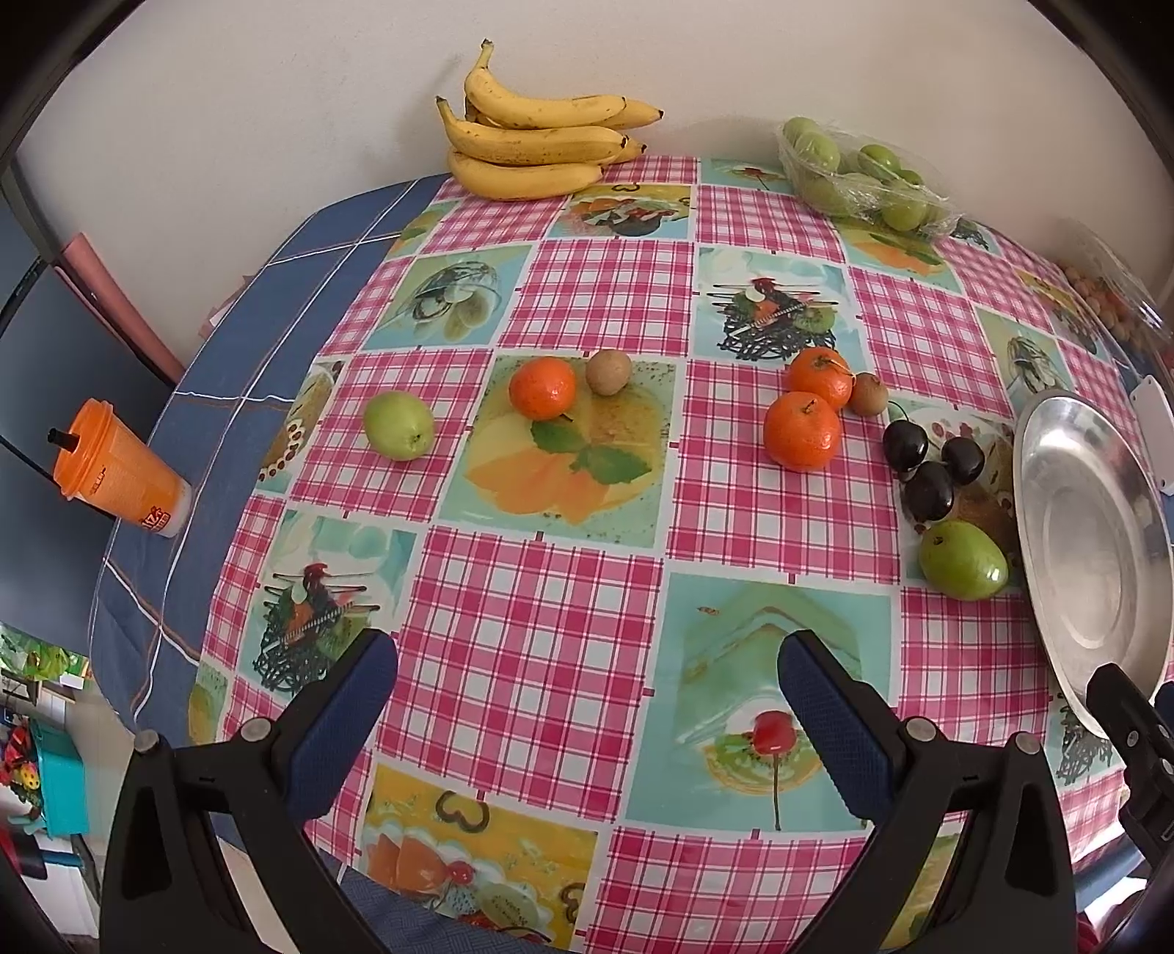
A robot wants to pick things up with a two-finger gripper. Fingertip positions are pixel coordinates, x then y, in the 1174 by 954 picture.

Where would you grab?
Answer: [[581, 360], [652, 388]]

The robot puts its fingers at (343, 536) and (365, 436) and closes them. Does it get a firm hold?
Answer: No

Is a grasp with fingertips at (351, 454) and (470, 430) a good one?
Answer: Yes

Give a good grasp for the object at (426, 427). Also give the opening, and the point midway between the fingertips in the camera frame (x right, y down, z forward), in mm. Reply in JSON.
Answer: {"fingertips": [[371, 472], [445, 404]], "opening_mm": 60, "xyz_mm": [-105, -39, 250]}

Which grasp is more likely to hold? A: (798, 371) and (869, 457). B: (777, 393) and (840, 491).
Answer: B

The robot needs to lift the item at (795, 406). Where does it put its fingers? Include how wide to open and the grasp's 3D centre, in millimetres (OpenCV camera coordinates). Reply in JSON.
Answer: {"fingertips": [[743, 418], [846, 473]], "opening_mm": 62, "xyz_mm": [108, -30, 213]}

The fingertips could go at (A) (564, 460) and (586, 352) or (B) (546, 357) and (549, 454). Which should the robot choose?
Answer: B

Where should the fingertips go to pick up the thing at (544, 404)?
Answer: [[535, 460], [553, 353]]

